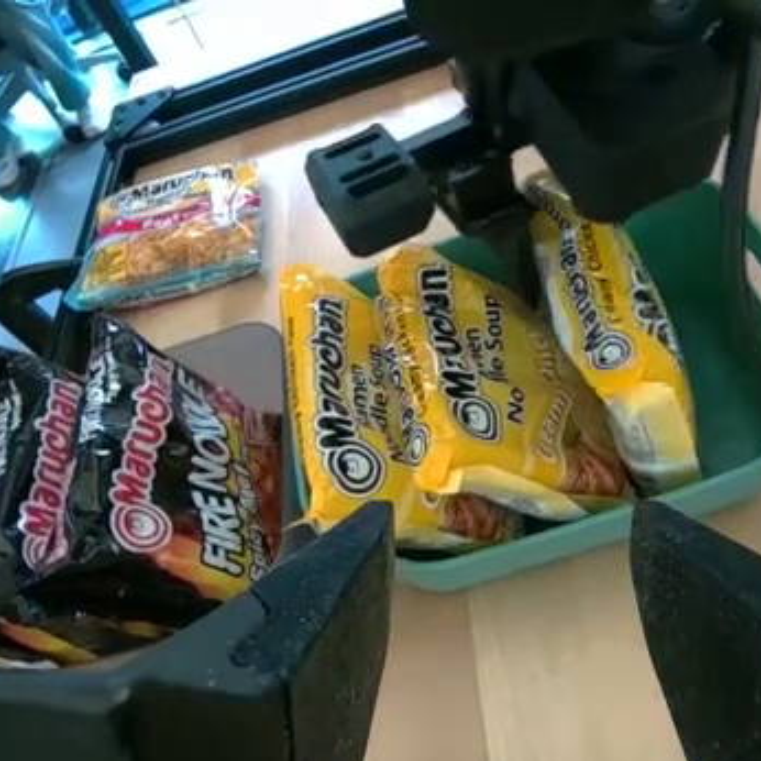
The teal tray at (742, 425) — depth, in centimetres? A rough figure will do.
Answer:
33 centimetres or so.
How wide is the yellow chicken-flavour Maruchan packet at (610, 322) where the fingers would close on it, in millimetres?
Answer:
Close to 37 millimetres.
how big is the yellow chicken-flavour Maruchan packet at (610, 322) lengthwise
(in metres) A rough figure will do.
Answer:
0.13 metres or so.
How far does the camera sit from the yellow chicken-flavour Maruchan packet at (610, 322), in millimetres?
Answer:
Its depth is about 253 millimetres.
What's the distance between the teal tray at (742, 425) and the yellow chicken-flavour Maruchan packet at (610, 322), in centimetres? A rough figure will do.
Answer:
It's about 11 centimetres.
